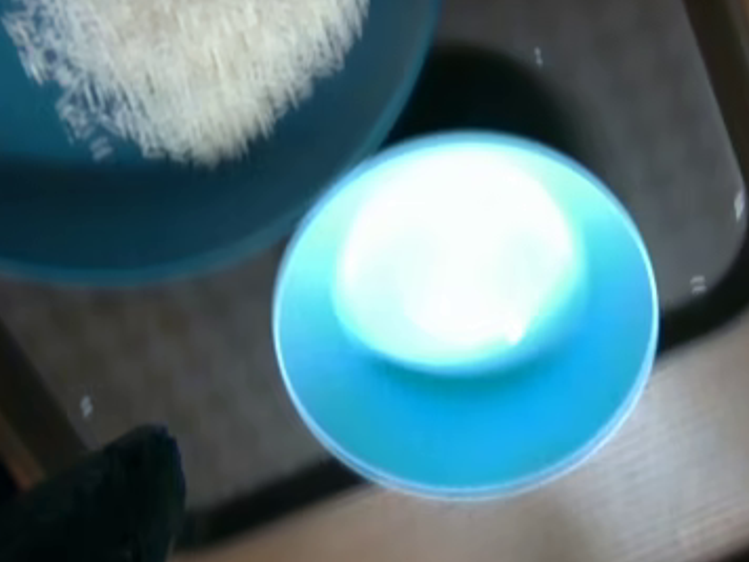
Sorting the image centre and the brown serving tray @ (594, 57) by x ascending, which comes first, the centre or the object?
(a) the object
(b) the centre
(b)
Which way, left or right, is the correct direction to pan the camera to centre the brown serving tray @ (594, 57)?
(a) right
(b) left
(a)
